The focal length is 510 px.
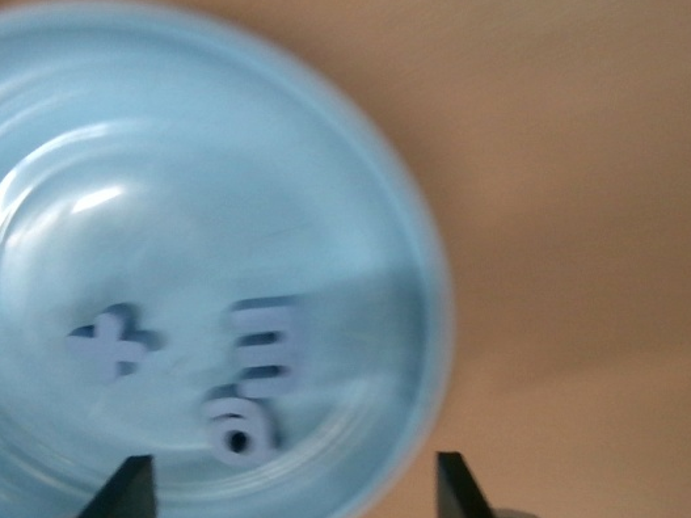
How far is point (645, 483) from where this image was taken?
0.218 meters

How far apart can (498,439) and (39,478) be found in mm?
187

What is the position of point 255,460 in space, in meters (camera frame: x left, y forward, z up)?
(0.036, 0.195, -0.080)

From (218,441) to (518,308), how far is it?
12.5cm

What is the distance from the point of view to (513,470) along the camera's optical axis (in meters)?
0.214

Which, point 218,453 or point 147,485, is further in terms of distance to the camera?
point 218,453

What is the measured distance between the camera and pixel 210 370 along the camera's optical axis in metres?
0.190

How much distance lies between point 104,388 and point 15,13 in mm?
130

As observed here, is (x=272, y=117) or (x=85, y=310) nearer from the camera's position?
(x=272, y=117)

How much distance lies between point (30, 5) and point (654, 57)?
7.64 inches

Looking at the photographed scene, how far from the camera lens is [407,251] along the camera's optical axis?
16.1 centimetres

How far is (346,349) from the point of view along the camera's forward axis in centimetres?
18.7

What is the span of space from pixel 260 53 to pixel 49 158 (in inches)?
3.26

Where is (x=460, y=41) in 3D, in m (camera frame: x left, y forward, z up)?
(-0.036, 0.161, 0.068)

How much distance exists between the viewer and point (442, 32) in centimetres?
16.0

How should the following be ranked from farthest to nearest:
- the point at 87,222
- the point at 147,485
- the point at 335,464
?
the point at 335,464, the point at 87,222, the point at 147,485

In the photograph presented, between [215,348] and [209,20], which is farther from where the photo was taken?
[215,348]

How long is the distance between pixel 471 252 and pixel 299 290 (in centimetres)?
6.3

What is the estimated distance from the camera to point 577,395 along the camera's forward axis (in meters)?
0.203

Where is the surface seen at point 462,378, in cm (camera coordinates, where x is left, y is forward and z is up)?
(-4.6, 19.9, -4.7)

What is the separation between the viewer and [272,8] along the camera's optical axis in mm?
157

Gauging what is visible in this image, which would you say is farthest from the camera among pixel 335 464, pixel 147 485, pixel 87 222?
pixel 335 464

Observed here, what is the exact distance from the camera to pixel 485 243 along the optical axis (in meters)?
0.182
